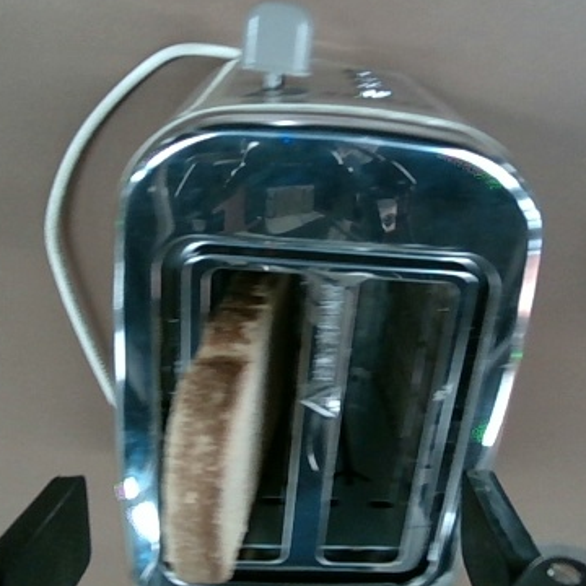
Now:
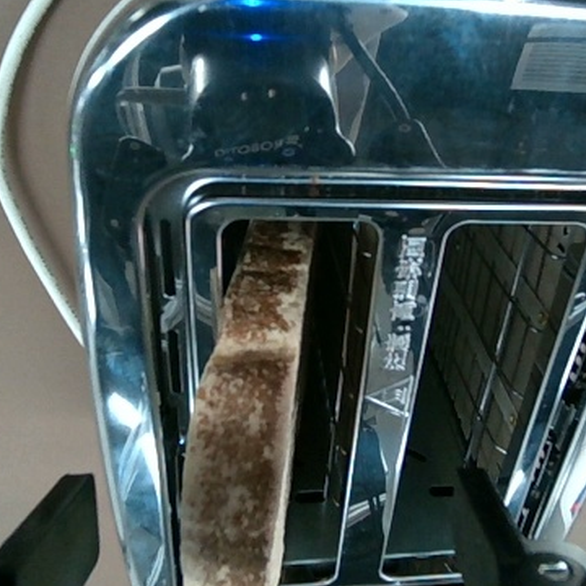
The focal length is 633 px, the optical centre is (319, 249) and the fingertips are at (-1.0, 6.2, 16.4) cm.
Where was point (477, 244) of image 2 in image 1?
[401, 302]
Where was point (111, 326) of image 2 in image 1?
[132, 339]
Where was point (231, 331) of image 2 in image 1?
[210, 342]
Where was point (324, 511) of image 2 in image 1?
[281, 511]
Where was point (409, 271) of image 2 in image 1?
[331, 308]
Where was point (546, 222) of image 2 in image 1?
[425, 280]
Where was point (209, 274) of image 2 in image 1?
[200, 304]
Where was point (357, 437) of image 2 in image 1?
[299, 436]
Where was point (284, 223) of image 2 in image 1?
[255, 278]
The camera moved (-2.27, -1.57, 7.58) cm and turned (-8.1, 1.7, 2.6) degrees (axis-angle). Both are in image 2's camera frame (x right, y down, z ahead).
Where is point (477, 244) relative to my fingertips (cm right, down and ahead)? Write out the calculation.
Match in image 1: (401, 302)
Lens distortion: small
Corrected for the turn = (401, 302) rotated by (8.1, -1.7, -2.6) degrees = (382, 209)
Shift in x = 382 - 477 = -95 px
Pixels from centre = 382 - 319 = 63 px
Depth = (focal length × move right - pixels from centre × move ahead) / shift = (633 × (-2.27) - 63 × 7.58) / (-95) = (-1436.91 - 477.54) / (-95) = -1914.45 / (-95) = 20.2 cm
Right of the camera = (x - centre x) × depth / focal length = (477 - 319) × 20.2 / 633 = 5.0 cm
Down from the camera = (y - centre y) × depth / focal length = (244 - 249) × 20.2 / 633 = -0.2 cm
From the fingertips = (right, down, depth) - fingertips = (5.0, -0.2, 20.2) - (-1.0, 6.2, 16.4) = (6.0, -6.4, 3.8) cm
Would the fingertips close on that exact spot? no
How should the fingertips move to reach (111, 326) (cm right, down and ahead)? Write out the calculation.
Match in image 1: (132, 339)
Lens distortion: small
Corrected for the turn = (132, 339) rotated by (8.1, -1.7, -2.6) degrees = (116, 258)
Shift in y = 258 - 326 = -68 px
Pixels from centre = 258 - 249 = 9 px
Depth = (focal length × move down - pixels from centre × move ahead) / shift = (633 × (-1.57) - 9 × 7.58) / (-68) = (-993.81 - 68.22) / (-68) = -1062.03 / (-68) = 15.6 cm
Right of the camera = (x - centre x) × depth / focal length = (111 - 319) × 15.6 / 633 = -5.1 cm
Down from the camera = (y - centre y) × depth / focal length = (326 - 249) × 15.6 / 633 = 1.9 cm
From the fingertips = (right, down, depth) - fingertips = (-5.1, 1.9, 15.6) - (-1.0, 6.2, 16.4) = (-4.1, -4.3, -0.8) cm
Would the fingertips close on that exact spot? no
